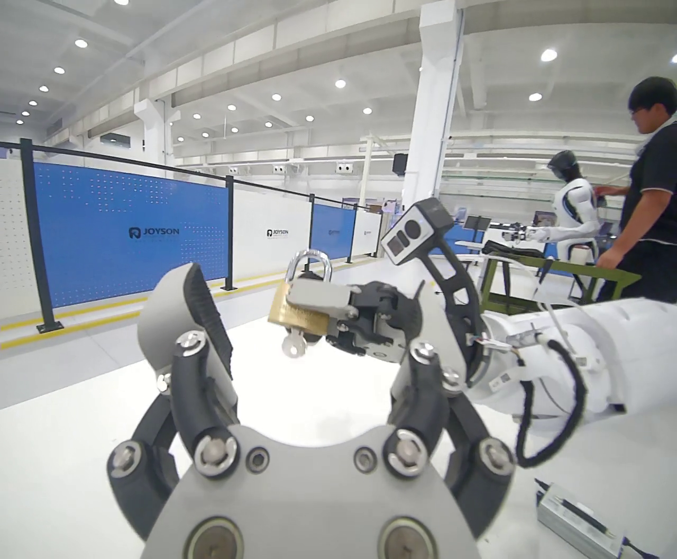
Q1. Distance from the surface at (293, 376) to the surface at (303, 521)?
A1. 1.4 feet.

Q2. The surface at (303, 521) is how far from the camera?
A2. 0.2 feet.

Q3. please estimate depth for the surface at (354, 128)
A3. 21.9 feet.

